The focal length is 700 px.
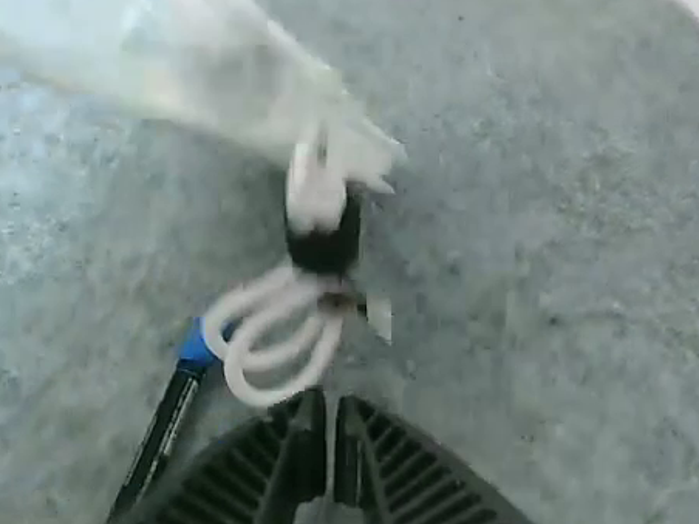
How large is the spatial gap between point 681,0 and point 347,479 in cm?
36.1

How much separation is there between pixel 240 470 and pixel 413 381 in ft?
0.486

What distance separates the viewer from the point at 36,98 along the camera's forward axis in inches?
11.49

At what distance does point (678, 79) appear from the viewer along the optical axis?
1.113ft

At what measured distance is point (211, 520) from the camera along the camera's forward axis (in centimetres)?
9.4

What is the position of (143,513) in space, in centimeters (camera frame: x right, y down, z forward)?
(-2.7, 3.3, 9.3)

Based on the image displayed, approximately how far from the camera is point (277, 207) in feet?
0.906

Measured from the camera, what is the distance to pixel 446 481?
0.337ft

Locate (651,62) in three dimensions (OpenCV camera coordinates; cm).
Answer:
(15.0, -9.9, 34.3)

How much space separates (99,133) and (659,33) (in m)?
0.279

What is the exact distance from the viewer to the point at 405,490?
102 mm

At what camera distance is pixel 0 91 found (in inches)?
11.49

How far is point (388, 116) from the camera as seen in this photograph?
0.305 metres

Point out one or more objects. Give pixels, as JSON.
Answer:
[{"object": "looped white cord", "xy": [276, 337]}]
